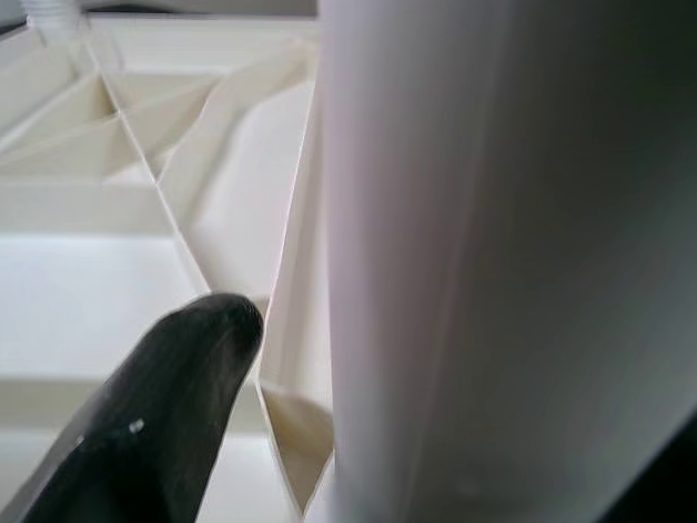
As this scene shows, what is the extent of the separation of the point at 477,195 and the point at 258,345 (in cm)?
5.5

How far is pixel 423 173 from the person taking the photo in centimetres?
7.2

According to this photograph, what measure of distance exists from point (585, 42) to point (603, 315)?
0.104 feet

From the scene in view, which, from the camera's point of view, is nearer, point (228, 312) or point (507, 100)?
point (507, 100)

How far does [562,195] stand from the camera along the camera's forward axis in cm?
5.1

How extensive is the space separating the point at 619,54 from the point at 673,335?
3.5 cm

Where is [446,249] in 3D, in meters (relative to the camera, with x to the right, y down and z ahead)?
(0.015, -0.002, 0.068)

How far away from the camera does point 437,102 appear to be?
0.066 meters

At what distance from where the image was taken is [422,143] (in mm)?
72

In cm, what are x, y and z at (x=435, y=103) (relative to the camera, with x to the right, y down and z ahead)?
(1.3, -2.4, 6.6)

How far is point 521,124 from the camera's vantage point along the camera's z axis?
0.167 feet

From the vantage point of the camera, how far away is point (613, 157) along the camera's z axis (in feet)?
0.153

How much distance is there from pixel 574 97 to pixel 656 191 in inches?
0.53

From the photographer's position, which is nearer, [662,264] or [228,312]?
[662,264]

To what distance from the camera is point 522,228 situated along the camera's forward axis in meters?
0.054

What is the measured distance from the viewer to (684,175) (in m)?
0.046

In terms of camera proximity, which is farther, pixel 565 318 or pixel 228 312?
pixel 228 312

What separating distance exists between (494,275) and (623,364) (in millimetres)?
20

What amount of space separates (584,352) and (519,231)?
1.8 cm

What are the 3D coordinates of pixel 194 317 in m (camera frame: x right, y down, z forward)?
(-0.027, 0.010, 0.078)

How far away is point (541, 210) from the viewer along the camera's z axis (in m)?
0.052
